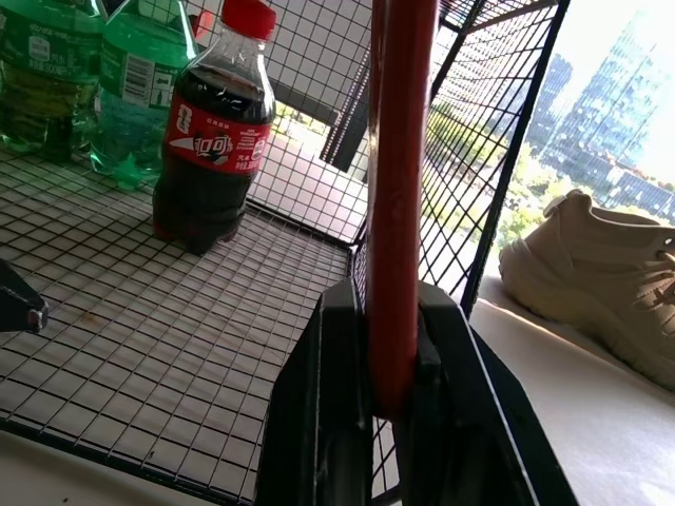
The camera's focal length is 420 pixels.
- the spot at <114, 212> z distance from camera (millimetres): 275
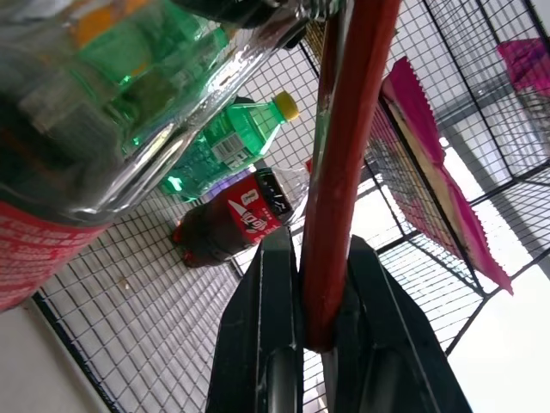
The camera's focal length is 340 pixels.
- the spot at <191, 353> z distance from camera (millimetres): 248
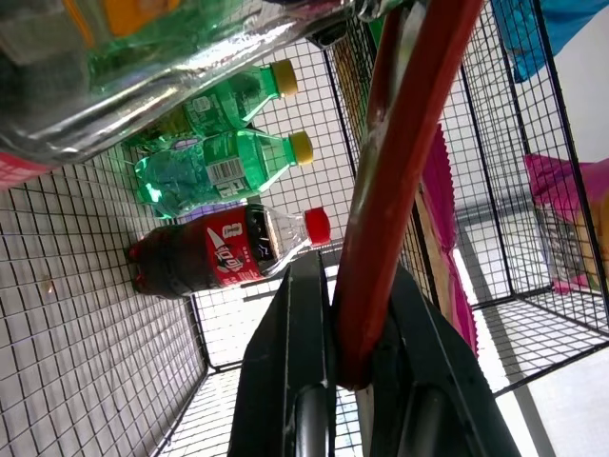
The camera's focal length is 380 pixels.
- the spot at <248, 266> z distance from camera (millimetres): 284
